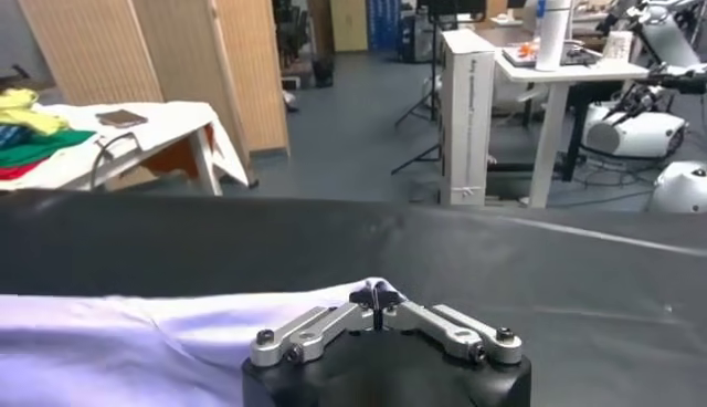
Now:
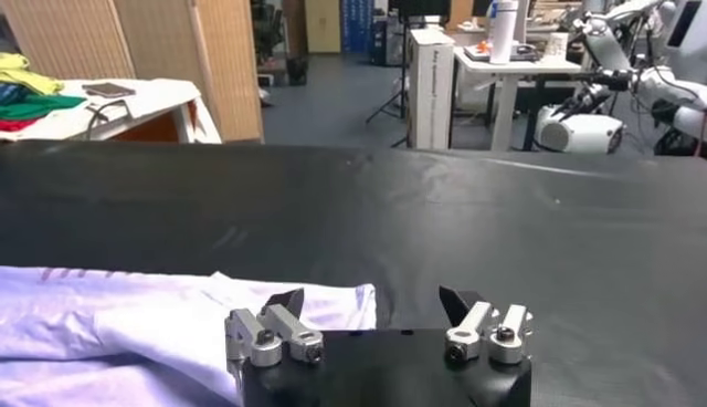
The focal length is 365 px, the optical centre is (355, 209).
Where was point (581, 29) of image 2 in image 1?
[637, 18]
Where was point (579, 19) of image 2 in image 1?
[634, 7]
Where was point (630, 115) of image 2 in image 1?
[692, 107]
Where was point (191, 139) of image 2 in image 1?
[209, 164]
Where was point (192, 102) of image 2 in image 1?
[209, 125]
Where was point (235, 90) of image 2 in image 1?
[260, 98]
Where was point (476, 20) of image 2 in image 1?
[512, 12]
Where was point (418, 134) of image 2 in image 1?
[453, 150]
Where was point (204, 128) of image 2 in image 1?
[222, 151]
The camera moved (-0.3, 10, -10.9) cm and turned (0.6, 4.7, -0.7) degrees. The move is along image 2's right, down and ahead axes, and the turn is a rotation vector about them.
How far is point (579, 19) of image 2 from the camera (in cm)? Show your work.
In image 1: (634, 7)
Lens distortion: small
Corrected for the turn = (634, 7) rotated by (-0.6, -4.7, 0.7) degrees = (590, 26)
Disparity in x = 590 - 579 = 11 px
Pixels from centre = 590 - 355 = 235 px
Depth = (focal length × move right - pixels from centre × move ahead) / disparity = (365 × (-0.3) - 235 × (-10.9)) / 11 = (-109.5 - (-2561.5)) / 11 = 2452 / 11 = 222.9 cm
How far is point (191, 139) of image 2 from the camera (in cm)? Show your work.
In image 1: (209, 164)
Lens distortion: small
Corrected for the turn = (209, 164) rotated by (-0.6, -4.7, 0.7) degrees = (174, 164)
Disparity in y = 164 - 139 = 25 px
Pixels from centre = 164 - 209 = -45 px
Depth = (focal length × move down - pixels from centre × move ahead) / disparity = (365 × 10 - (-45) × (-10.9)) / 25 = (3650 - 490.5) / 25 = 3159.5 / 25 = 126.4 cm
